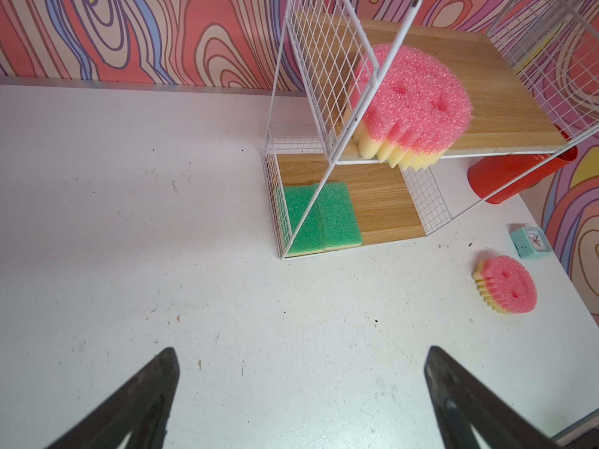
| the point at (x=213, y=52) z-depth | 49.6 cm |
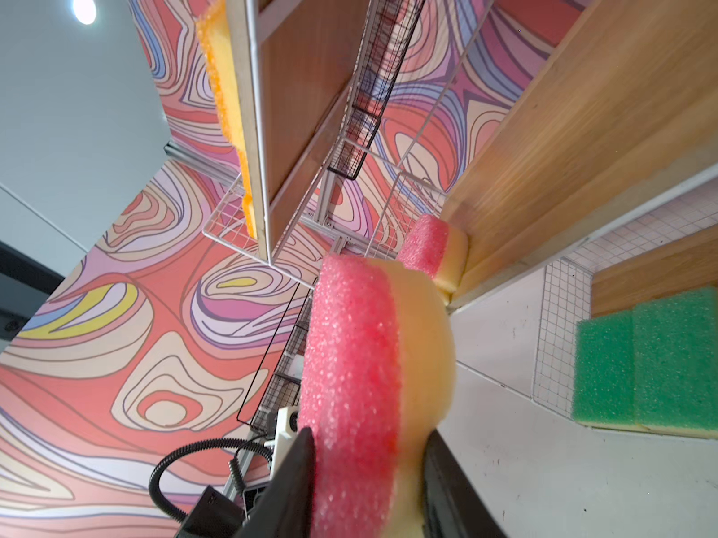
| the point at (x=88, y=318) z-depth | 69.9 cm |
